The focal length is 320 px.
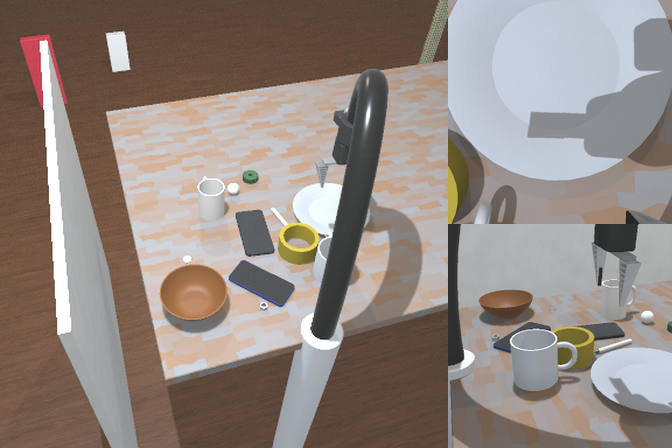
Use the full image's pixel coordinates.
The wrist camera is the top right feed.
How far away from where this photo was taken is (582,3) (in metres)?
0.286

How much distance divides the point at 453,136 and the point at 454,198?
0.065 meters

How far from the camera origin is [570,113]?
0.969 feet

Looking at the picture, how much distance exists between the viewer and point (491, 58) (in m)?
0.283

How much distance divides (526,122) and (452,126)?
7.0 cm

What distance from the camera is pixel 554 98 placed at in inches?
11.51

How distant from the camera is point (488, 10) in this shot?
10.73 inches

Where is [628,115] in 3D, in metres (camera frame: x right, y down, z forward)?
(0.061, 0.003, 0.293)

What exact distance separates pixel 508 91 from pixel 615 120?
0.330 ft

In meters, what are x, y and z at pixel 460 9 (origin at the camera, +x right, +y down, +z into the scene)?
(-0.085, -0.087, 0.265)

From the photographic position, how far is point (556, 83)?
29.1cm

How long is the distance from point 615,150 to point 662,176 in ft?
0.193

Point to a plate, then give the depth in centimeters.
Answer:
[557,81], 29.1 centimeters

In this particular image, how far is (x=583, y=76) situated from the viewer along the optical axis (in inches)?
11.54

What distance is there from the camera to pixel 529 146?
0.288 m
